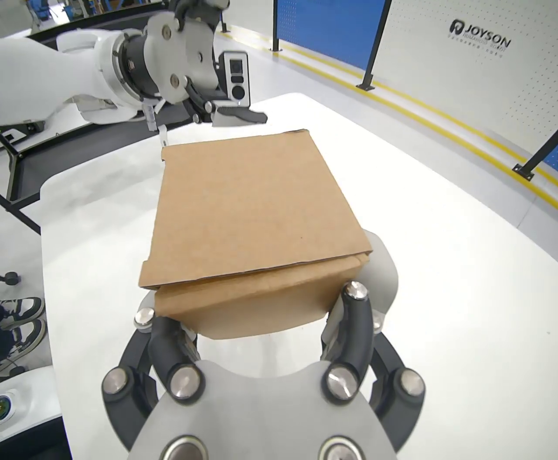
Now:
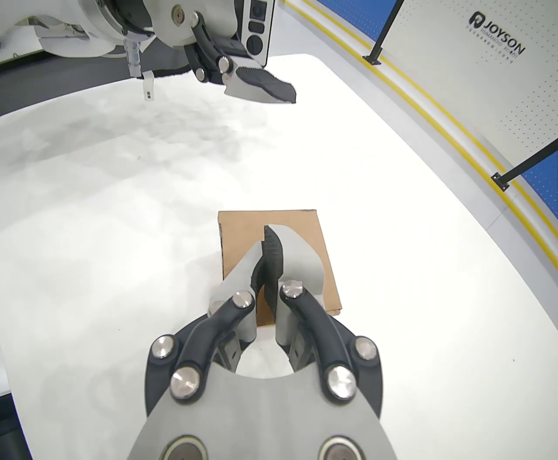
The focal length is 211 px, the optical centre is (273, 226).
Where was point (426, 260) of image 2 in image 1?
[426, 244]
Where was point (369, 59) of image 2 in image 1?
[362, 86]
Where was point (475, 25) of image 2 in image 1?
[456, 32]
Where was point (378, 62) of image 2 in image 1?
[372, 87]
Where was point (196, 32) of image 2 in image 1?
[188, 90]
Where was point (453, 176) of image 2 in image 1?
[471, 176]
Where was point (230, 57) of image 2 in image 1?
[212, 101]
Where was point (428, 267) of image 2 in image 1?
[429, 250]
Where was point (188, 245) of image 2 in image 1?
hidden
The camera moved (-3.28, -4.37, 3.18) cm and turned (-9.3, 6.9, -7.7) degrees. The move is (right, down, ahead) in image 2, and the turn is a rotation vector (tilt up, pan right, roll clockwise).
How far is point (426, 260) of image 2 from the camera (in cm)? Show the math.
In image 1: (426, 244)
Lens distortion: too large to triangulate
Depth by eye ≈ 27.9 cm
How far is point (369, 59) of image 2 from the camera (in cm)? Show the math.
In image 1: (362, 86)
Lens distortion: too large to triangulate
Depth by eye ≈ 180.9 cm
